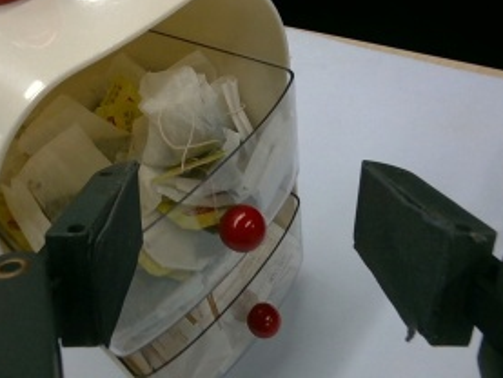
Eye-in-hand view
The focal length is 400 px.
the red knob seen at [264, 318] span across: 0.016 m
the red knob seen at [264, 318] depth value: 0.196 m
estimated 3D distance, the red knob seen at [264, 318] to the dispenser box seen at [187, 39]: 0.141 m
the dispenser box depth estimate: 0.184 m
